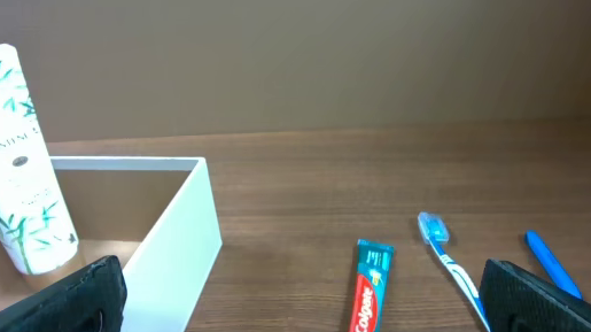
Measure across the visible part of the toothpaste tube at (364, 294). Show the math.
Real size ≈ 2.3 cm
Opposite edges: (354, 293), (383, 296)
Size in the image = sqrt((383 - 354)^2 + (296 - 293)^2) = 29 px
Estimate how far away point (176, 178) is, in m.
0.335
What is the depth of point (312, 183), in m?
0.481
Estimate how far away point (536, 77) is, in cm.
60.2
